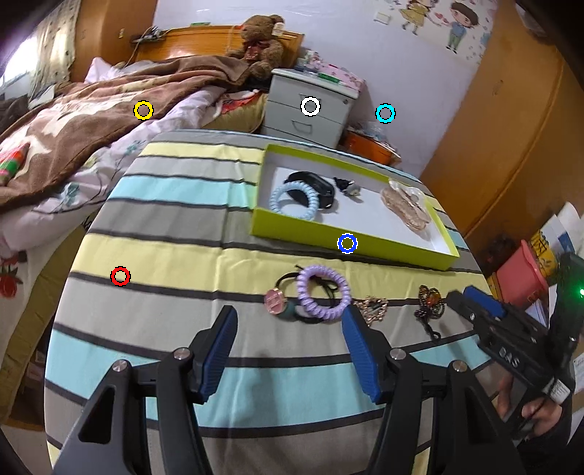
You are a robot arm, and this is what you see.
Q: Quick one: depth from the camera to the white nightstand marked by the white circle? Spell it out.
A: eighty-seven centimetres
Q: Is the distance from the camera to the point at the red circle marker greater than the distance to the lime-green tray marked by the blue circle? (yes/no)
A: no
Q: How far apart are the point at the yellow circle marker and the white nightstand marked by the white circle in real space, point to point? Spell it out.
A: seventy-one centimetres
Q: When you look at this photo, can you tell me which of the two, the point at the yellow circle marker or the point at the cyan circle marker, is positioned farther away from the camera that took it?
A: the point at the cyan circle marker
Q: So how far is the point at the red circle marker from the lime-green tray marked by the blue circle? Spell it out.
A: twenty-two centimetres
